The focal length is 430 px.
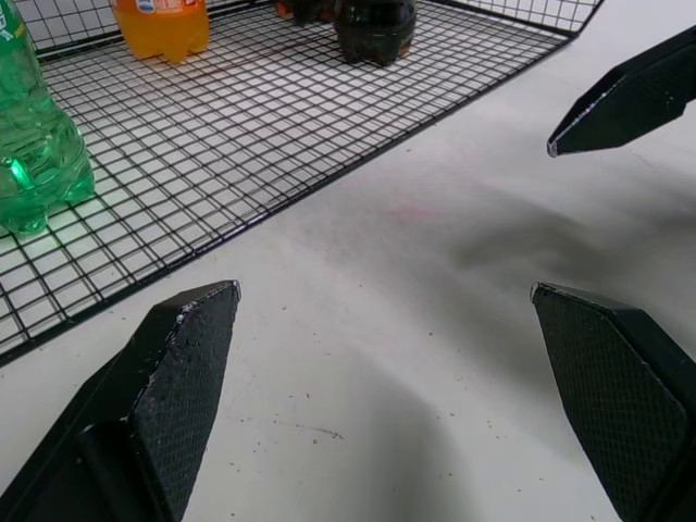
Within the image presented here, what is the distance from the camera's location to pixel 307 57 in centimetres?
33.2

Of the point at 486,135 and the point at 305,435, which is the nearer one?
the point at 305,435

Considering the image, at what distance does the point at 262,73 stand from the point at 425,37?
0.15 metres

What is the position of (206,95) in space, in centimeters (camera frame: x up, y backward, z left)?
(11.4, -29.1, 9.6)

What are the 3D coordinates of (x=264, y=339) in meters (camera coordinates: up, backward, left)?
(-0.027, -0.150, 0.029)

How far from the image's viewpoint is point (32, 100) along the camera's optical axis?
0.17 m

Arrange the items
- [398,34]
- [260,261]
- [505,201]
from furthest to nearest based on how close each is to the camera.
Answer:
[398,34], [505,201], [260,261]

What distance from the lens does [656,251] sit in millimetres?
182

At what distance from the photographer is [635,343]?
69mm

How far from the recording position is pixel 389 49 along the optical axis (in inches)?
12.05

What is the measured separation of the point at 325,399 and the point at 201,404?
0.06 metres

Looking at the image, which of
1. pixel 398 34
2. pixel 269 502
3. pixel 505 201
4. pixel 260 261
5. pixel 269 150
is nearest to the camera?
pixel 269 502

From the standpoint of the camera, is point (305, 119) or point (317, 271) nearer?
point (317, 271)

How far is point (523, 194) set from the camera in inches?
8.30

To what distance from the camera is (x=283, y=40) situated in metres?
0.36

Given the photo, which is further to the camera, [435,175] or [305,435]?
[435,175]

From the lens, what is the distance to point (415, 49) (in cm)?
34.5

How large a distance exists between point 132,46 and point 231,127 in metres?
0.13

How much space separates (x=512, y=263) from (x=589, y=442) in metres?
0.10

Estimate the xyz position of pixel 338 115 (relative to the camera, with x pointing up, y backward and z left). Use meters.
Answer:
(0.091, -0.266, 0.005)

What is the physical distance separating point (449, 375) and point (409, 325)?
0.076 ft

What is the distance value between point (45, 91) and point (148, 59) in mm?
167

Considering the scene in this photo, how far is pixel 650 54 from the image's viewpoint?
13.6 centimetres
